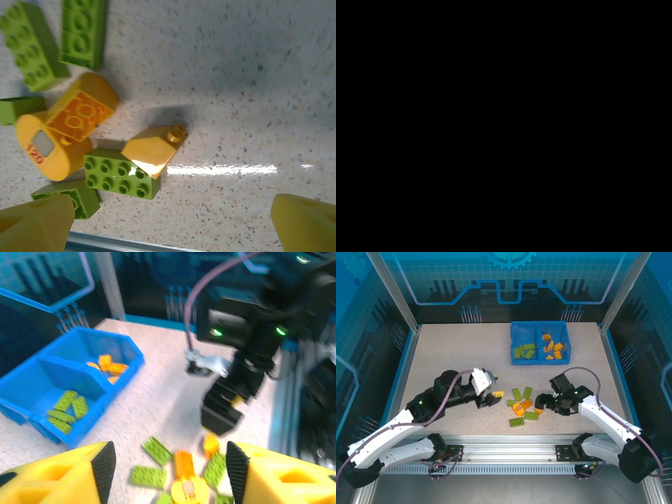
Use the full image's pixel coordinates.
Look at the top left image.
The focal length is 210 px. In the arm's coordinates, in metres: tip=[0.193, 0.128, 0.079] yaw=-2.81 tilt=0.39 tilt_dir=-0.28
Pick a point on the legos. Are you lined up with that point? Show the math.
Legos: at (122, 181)
Going straight down, the gripper lands at: (200, 151)
Gap right in the image: about -0.061 m
Gap up in the image: about -0.026 m
Image right, in the arm's axes = (cos(yaw), sin(yaw)) = (cos(-2.81), sin(-2.81)) = (-0.946, -0.326)
Image up, in the arm's axes = (-sin(yaw), cos(yaw)) = (0.326, -0.946)
Move = gap right * image right + gap up * image up = -0.061 * (-0.946, -0.326) + (-0.026) * (0.326, -0.946) = (0.049, 0.044) m
Goal = tip + move = (0.193, 0.128) + (0.049, 0.044) = (0.242, 0.172) m
Distance to move = sqrt(0.049^2 + 0.044^2) = 0.066 m
Lined up (within 0.02 m)? 0.066 >= 0.02, so no
